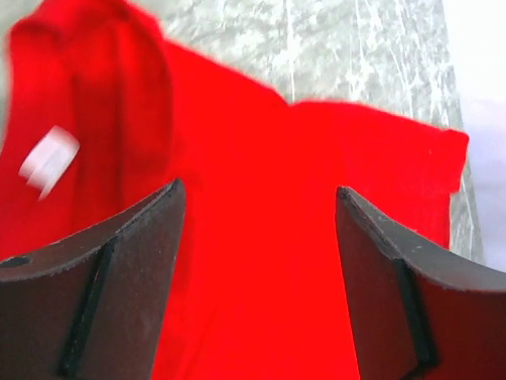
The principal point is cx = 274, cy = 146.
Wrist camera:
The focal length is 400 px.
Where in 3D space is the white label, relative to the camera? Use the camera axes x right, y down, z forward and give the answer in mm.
(-123, 11, 210)
